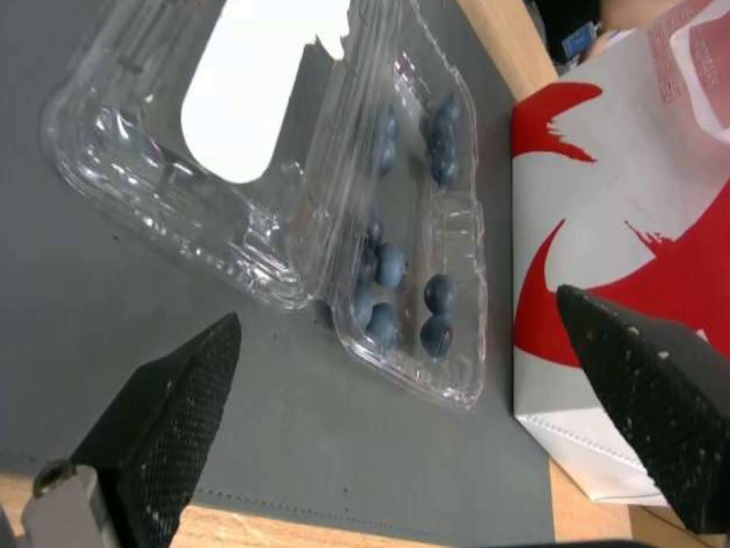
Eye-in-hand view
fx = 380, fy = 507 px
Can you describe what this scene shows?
A clear plastic clamshell with some blueberries in it sits on a dark grey mat. Beside it is a box with bold printed shapes, and two black textured gripper fingers reach in from the lower corners. Light wood shows around the edges of the mat.

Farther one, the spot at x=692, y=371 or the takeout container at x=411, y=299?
takeout container at x=411, y=299

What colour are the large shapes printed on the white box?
Red

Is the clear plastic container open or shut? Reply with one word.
Open

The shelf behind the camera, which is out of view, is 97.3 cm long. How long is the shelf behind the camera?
The shelf behind the camera is 97.3 cm long.

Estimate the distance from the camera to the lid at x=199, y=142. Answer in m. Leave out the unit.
0.138

